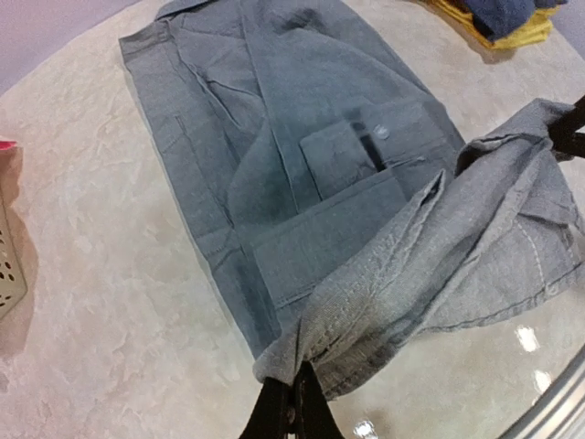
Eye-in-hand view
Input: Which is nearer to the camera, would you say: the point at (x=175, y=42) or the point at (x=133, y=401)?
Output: point at (x=133, y=401)
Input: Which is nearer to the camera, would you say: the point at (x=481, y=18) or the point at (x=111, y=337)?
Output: point at (x=111, y=337)
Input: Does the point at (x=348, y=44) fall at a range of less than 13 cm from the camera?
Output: No.
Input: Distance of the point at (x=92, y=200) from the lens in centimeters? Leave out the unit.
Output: 27.1
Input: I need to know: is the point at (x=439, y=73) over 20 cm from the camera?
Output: Yes.
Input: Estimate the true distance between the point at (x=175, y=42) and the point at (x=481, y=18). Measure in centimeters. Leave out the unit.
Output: 37.6
